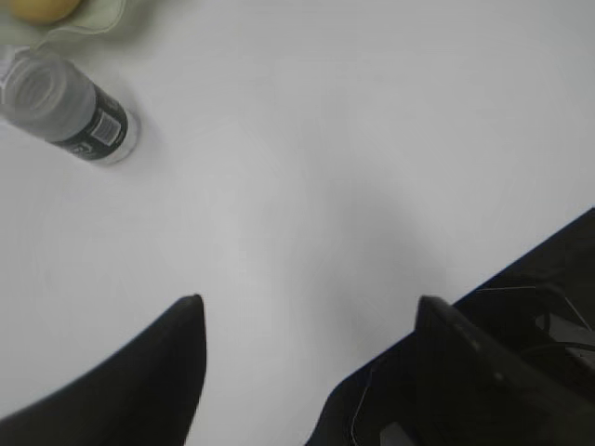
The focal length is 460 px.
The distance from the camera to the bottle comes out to 0.306 m.
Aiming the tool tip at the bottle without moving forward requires 0.168 m left and 0.032 m up.
